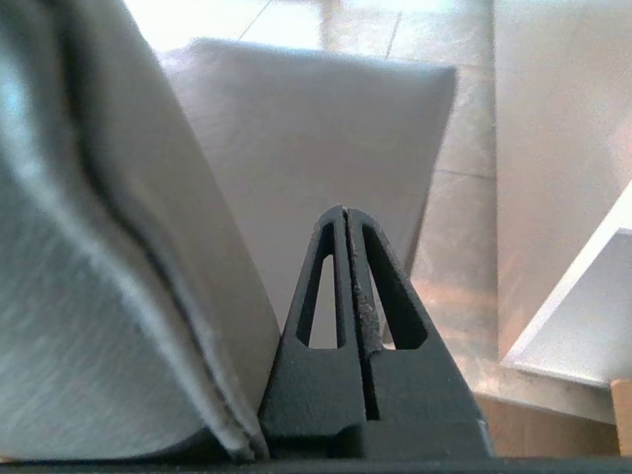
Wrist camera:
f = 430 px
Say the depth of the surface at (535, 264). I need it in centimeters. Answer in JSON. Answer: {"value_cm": 70.3}
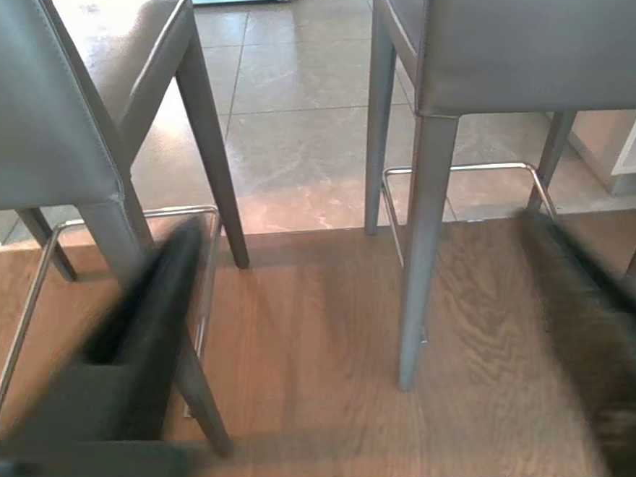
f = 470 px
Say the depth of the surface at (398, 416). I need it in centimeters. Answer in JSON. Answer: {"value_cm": 77.8}
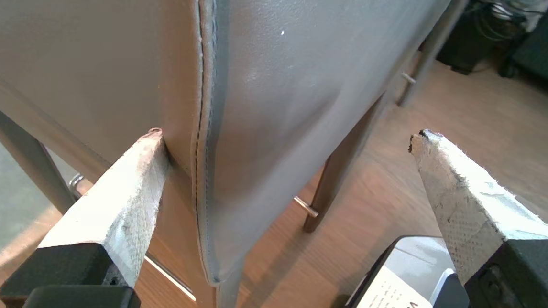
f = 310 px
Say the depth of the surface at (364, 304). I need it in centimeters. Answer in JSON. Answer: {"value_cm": 53.9}
